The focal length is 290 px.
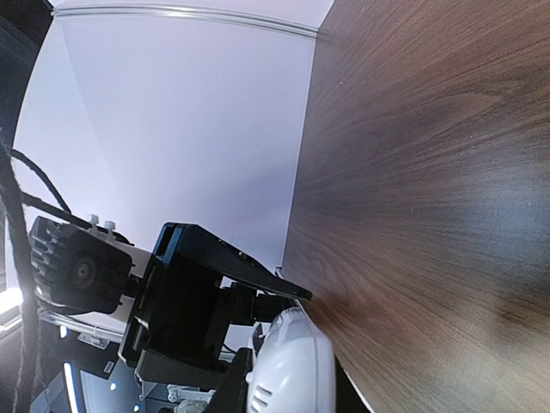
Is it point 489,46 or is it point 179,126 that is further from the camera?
point 179,126

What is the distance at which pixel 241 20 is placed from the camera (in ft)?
2.49

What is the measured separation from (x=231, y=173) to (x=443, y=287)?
672 mm

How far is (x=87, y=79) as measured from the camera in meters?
0.71

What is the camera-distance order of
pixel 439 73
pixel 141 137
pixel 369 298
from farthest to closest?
1. pixel 141 137
2. pixel 369 298
3. pixel 439 73

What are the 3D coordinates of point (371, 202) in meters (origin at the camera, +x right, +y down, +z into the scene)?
(0.104, -0.003, 0.318)

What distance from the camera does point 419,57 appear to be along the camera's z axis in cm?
24.0

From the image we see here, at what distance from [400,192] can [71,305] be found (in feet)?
0.88

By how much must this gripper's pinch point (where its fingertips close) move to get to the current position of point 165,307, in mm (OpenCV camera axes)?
(-68, 5, 63)

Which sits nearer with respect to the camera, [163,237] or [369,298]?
[163,237]

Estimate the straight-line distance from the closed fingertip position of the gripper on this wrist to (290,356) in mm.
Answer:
45

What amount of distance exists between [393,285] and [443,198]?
0.10 metres

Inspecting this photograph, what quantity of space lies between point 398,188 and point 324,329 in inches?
9.28

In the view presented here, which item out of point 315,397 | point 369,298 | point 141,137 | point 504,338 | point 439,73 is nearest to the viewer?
point 315,397

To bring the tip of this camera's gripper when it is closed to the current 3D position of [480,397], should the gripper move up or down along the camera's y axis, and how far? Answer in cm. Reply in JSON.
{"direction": "down", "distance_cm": 5.9}

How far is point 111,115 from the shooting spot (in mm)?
732

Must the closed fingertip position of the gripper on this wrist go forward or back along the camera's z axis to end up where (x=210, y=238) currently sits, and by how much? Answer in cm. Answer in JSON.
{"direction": "forward", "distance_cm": 6.8}

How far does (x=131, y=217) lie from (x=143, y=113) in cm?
29.9

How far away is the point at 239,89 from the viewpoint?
0.78m

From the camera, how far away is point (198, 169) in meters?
0.78

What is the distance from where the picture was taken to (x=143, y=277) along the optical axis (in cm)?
17.0

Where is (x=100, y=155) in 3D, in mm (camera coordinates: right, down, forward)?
(-523, -145, 734)

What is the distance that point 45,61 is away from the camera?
2.231 feet

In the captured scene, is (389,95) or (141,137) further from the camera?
(141,137)

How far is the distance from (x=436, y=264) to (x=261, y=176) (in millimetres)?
638

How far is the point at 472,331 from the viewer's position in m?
0.14

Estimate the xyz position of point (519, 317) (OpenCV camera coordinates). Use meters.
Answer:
(0.128, 0.060, 0.111)
